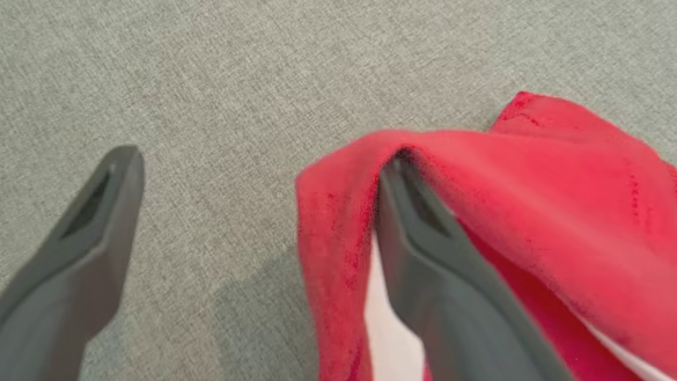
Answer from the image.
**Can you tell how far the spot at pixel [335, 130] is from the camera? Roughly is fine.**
23 cm.

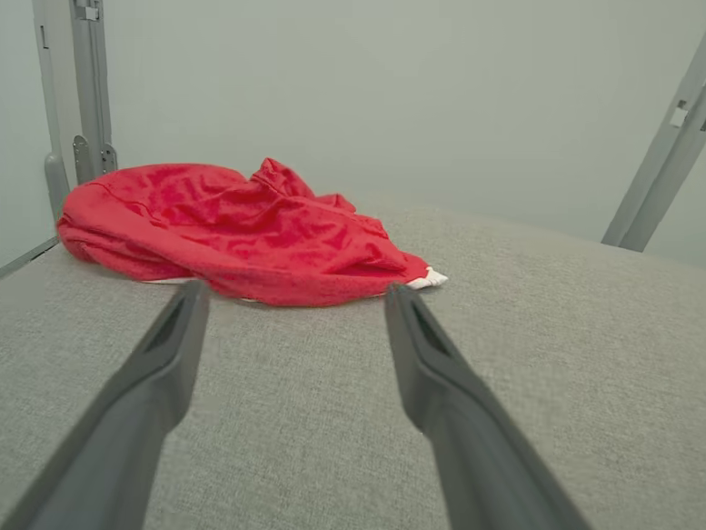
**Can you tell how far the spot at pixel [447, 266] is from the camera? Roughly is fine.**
38 cm.

